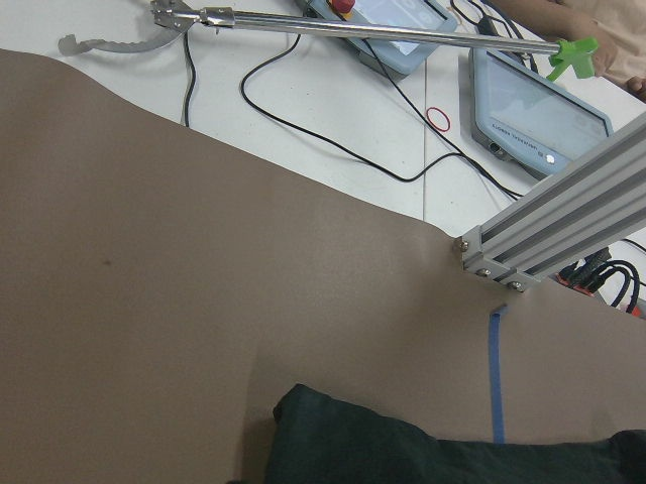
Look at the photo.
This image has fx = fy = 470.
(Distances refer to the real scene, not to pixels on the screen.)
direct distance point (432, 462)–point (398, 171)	36.0 centimetres.
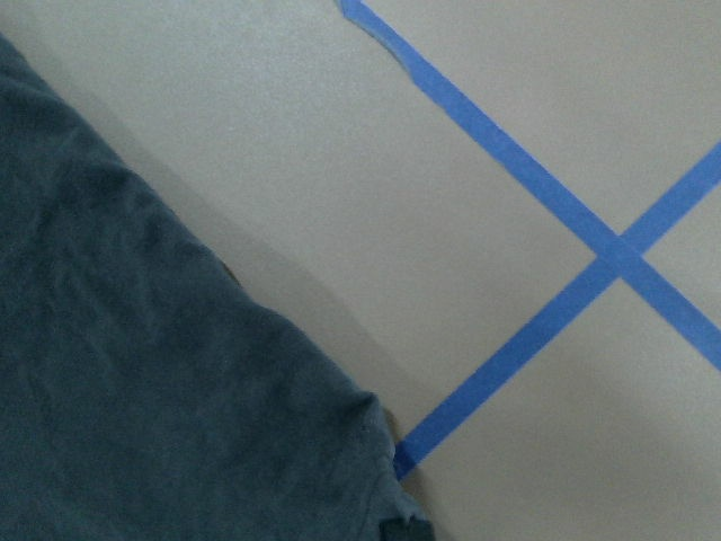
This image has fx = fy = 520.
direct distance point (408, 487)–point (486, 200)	11.0 centimetres.
